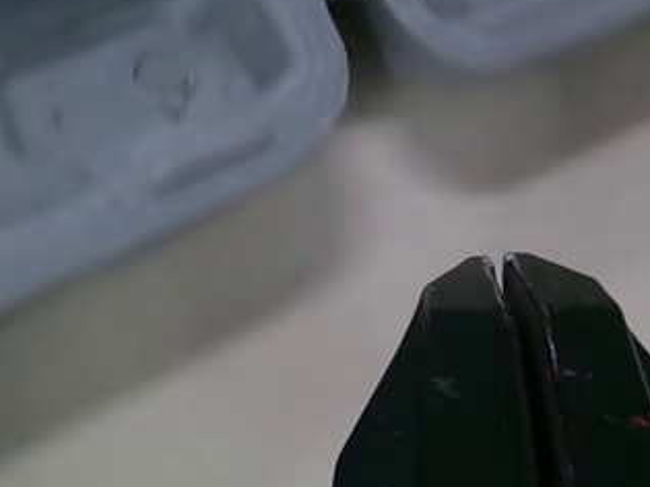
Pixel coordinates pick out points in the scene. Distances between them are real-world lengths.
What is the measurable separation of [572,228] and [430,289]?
46 millimetres

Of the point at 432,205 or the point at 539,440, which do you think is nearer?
the point at 539,440

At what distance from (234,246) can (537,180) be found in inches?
1.88

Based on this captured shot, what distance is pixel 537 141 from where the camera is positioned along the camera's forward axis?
0.411 ft

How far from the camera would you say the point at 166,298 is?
110mm

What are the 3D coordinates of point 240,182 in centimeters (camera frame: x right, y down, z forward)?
(-1.0, -0.8, 10.1)

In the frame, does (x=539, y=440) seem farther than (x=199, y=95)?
No

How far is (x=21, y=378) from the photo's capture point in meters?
0.10

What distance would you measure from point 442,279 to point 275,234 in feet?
0.10

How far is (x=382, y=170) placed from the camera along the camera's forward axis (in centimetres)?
11.9

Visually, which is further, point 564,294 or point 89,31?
point 89,31

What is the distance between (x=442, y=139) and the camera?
12.2cm

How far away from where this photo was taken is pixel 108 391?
107mm

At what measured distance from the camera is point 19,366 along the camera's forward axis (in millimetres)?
105

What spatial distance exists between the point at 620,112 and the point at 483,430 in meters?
0.08

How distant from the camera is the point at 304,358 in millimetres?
112

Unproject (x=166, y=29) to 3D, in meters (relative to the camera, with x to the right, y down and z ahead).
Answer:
(-0.022, -0.030, 0.116)

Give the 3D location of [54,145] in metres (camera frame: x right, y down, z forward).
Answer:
(-0.034, -0.013, 0.110)

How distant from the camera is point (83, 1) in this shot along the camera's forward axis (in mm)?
114

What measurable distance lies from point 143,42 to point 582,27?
0.06 m

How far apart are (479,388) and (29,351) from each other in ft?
0.20
